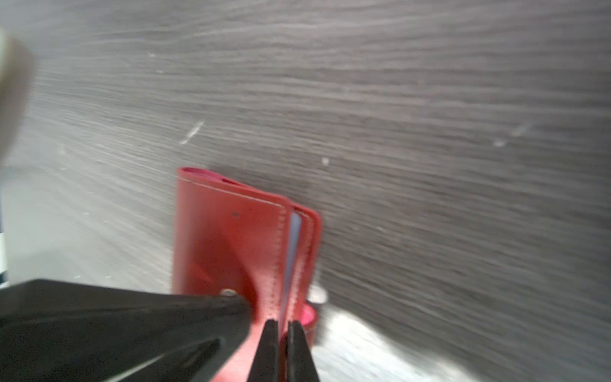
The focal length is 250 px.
Query: what is distance of the spot at pixel x=154, y=224 to the camera
Result: The camera is separated from the spot at pixel x=154, y=224 by 163 millimeters.
Query: Checking: how far is the spot at pixel x=582, y=50 from my camera right now?
Result: In this image, the depth of the spot at pixel x=582, y=50 is roughly 69 millimeters.
Query: camera to the spot at pixel x=258, y=208 distance pls
Result: In camera coordinates, the spot at pixel x=258, y=208 has a depth of 98 millimeters.
Query: The spot at pixel x=459, y=294 — depth?
Result: The distance between the camera and the spot at pixel x=459, y=294 comes out to 88 millimeters.
